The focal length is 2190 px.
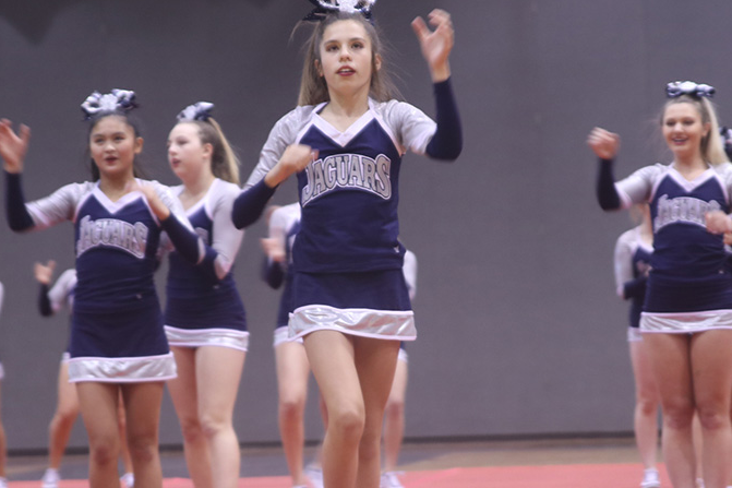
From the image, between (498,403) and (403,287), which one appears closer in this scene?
(403,287)

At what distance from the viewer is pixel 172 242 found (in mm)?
8411

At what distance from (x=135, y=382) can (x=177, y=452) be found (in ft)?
40.5

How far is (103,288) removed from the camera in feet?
26.8

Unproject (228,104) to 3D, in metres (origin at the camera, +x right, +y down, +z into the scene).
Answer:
(-1.30, -1.32, 20.67)

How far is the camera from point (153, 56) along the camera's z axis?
20760 mm

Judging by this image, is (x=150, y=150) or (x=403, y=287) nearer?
(x=403, y=287)

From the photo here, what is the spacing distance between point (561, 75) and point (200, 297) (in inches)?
440

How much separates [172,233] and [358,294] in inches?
73.3

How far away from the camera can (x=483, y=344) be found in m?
20.2

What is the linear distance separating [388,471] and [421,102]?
295 inches

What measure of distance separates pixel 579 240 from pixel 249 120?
3300mm

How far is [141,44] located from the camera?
68.1 ft

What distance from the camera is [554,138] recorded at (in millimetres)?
20181

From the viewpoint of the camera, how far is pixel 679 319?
9.00 m

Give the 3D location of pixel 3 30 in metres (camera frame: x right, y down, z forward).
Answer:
(-3.46, -2.05, 20.96)

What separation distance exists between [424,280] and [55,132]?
379cm

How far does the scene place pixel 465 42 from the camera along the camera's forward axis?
66.8ft

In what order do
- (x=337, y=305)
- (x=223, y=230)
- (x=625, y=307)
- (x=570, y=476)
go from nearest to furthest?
(x=337, y=305) → (x=223, y=230) → (x=570, y=476) → (x=625, y=307)

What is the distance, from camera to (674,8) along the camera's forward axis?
65.5ft

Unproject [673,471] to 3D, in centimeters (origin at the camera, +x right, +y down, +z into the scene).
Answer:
(130, 96, 930)

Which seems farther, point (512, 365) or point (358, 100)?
point (512, 365)

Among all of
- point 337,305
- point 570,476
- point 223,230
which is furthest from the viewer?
point 570,476
